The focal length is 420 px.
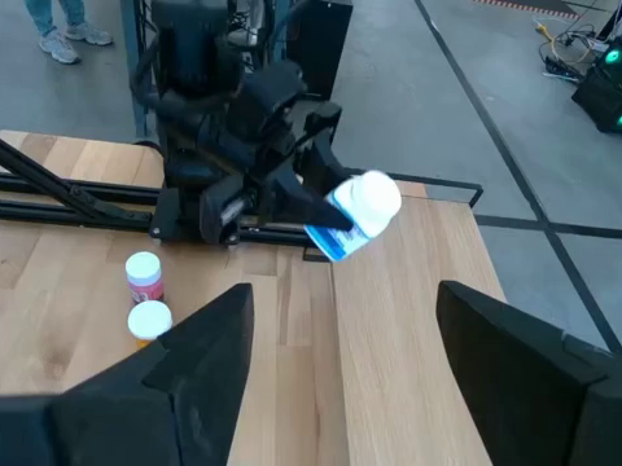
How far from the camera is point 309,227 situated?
36.1cm

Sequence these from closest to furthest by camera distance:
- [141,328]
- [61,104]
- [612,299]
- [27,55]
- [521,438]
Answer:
[521,438]
[141,328]
[612,299]
[61,104]
[27,55]

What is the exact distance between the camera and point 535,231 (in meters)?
1.766

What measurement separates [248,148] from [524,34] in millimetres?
3801

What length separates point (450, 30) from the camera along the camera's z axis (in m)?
3.110

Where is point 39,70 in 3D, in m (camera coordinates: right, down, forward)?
(-1.280, -0.767, 1.938)

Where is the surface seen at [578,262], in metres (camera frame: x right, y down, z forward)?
(1.095, 0.120, 1.694)

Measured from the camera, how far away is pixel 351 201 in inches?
13.15

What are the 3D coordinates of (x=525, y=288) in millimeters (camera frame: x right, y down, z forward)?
(799, 205, 1547)

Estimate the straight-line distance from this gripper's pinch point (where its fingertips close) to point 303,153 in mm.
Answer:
283

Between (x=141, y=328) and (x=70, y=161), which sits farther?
(x=70, y=161)

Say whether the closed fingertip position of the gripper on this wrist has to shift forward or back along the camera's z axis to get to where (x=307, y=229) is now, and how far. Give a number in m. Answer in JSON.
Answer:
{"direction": "forward", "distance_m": 0.254}

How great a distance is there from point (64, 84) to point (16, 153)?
5.588ft

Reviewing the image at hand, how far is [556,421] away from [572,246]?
1.996 metres

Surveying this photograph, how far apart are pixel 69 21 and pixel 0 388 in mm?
2264

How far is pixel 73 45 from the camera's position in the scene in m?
2.107

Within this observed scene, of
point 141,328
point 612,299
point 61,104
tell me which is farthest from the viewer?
point 61,104

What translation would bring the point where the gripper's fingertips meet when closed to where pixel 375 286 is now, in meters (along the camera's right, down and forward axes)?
(0.057, 0.039, 0.329)

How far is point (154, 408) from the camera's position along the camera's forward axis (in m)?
0.053

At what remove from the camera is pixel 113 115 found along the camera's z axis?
1.824 metres

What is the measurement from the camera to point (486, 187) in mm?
1900

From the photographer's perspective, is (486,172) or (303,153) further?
(486,172)

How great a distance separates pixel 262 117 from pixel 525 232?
5.595 feet

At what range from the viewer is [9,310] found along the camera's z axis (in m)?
0.499

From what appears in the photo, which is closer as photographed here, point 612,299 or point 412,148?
point 612,299

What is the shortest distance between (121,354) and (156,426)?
498 mm

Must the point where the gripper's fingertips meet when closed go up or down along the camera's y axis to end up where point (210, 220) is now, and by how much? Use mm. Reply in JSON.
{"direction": "up", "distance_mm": 27}
